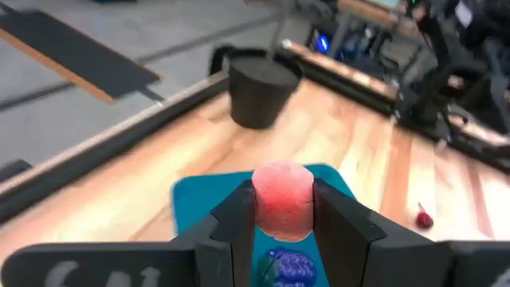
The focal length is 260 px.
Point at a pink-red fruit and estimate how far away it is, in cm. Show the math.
Position in the image: (282, 198)
Opposite edges: (281, 240), (283, 162)
Span in pixels = √((283 − 281)² + (240 − 162)²) = 78 px
Actual span ≈ 3.1 cm
Distance from the camera = focal length × actual span / span in pixels = 260 × 3.1 / 78 = 10.3 cm
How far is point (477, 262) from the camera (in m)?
0.035
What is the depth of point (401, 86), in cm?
66.5
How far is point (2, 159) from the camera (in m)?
1.208
